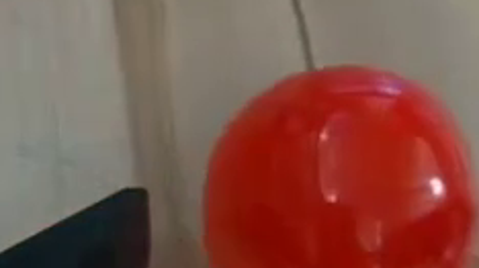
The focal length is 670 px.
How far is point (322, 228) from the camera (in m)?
0.109
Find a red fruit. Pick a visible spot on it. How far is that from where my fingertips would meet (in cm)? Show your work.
Where the fingertips would meet: at (368, 223), depth: about 10.9 cm
Red fruit: at (340, 203), depth: about 11.1 cm
Forward = object depth - fingertip depth = 11.1 - 10.9 = 0.2 cm
Right of the fingertips: about -0.4 cm
Down from the fingertips: about -0.3 cm
Straight-line distance = sqrt(forward^2 + right^2 + down^2) = sqrt(0.2^2 + (-0.4)^2 + (-0.3)^2) = 0.5 cm
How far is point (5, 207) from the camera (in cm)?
13.8
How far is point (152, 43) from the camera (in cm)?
15.6
